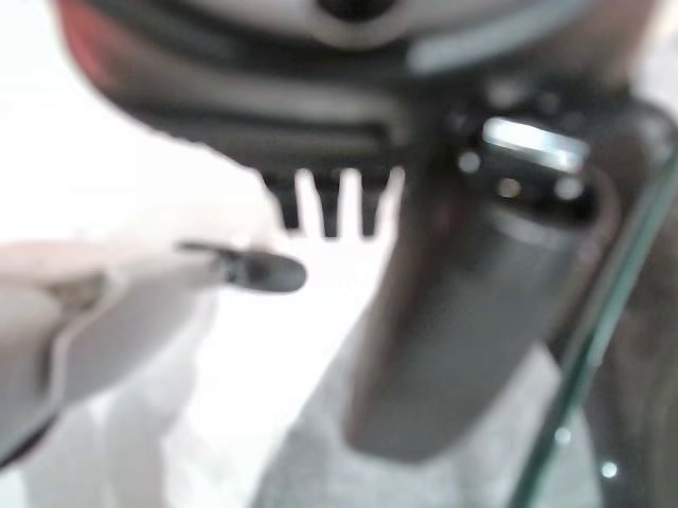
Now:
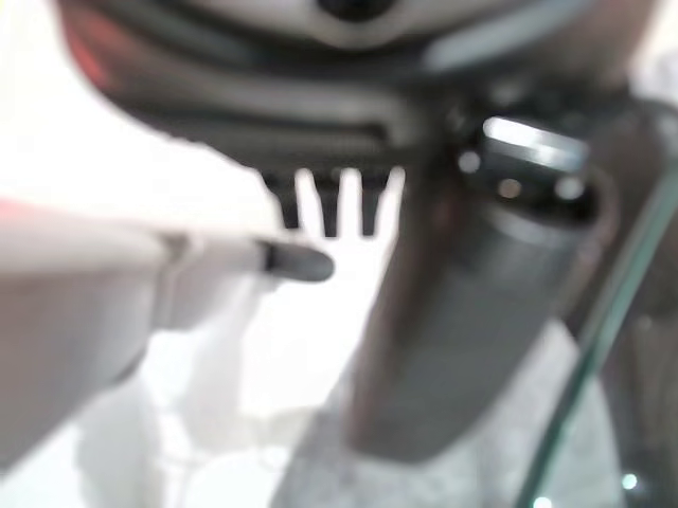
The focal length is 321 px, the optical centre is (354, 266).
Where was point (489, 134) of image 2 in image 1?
on the gripper
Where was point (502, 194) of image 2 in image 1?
on the gripper
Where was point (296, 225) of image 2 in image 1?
on the gripper
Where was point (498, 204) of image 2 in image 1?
on the gripper
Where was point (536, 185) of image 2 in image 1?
on the gripper
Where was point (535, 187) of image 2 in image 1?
on the gripper
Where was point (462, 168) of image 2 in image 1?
on the gripper
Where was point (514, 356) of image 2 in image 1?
on the gripper
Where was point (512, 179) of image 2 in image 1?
on the gripper
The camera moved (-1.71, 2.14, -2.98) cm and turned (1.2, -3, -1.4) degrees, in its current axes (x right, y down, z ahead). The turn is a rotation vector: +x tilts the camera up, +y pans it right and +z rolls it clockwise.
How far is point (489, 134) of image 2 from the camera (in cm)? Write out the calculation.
In image 1: it moves with the camera, so can't triangulate
Depth by eye ≈ 6.1 cm
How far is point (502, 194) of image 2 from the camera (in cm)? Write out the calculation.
In image 1: it moves with the camera, so can't triangulate
Depth by eye ≈ 6.3 cm
